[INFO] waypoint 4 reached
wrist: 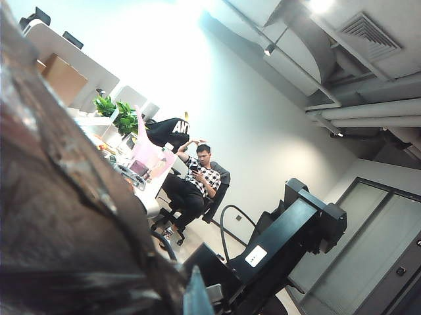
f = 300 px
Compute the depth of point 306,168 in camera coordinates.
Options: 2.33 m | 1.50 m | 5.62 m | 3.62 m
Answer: 5.62 m
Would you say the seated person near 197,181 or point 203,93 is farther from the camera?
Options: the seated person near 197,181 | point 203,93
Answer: point 203,93
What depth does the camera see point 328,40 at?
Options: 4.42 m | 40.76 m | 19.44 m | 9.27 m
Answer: 4.42 m
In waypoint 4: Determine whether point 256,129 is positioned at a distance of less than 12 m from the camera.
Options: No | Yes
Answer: Yes
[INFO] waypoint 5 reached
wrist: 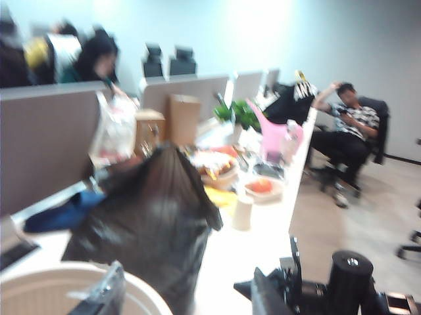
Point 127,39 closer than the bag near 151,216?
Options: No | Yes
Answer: No
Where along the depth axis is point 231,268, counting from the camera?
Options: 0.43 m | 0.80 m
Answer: 0.80 m
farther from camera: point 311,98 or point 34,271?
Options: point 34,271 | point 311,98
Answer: point 311,98
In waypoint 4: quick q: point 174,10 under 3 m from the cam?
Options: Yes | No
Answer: No
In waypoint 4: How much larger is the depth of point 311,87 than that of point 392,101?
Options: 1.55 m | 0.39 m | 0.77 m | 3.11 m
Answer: 1.55 m
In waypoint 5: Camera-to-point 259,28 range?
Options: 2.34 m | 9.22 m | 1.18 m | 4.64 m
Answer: 4.64 m
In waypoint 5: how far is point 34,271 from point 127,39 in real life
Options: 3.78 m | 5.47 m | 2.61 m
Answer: 5.47 m
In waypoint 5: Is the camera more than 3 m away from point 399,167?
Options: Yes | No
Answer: Yes
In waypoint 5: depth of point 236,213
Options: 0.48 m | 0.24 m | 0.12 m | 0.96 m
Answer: 0.96 m
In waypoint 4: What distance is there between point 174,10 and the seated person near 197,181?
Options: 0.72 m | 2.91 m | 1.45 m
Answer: 2.91 m
